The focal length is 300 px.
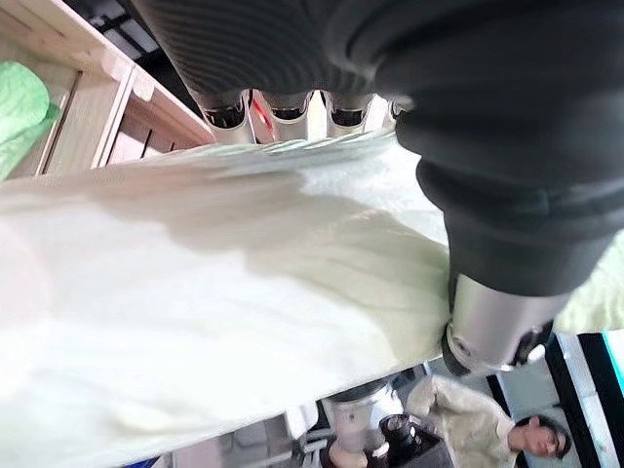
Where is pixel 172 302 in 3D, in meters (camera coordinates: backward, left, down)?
(-0.096, 0.046, 0.016)

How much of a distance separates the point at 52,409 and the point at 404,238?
4.64 inches

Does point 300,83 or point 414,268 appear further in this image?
point 414,268

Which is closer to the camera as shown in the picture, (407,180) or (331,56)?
(331,56)

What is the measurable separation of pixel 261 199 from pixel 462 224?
0.243 feet

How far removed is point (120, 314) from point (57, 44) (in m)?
0.500

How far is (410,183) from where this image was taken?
12.3cm

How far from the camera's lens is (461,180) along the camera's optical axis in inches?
2.33

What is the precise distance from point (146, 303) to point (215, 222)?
0.034 meters

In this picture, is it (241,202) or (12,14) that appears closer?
(241,202)

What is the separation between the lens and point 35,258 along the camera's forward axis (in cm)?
9.8

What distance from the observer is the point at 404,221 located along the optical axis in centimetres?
11.4

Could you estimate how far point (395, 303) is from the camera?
10.3 cm

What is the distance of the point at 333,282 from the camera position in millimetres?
102

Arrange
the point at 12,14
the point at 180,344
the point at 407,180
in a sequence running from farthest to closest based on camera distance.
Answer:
the point at 12,14 > the point at 407,180 > the point at 180,344

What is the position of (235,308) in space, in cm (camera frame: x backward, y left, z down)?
(-9.7, 2.7, 1.8)

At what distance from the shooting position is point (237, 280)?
0.330 ft

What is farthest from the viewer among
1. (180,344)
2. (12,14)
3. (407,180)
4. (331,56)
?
(12,14)

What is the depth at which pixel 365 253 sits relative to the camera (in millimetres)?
108

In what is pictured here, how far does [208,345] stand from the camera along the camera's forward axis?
93mm

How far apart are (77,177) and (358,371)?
0.125 metres

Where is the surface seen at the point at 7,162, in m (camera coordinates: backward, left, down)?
(-0.406, 0.420, -0.120)
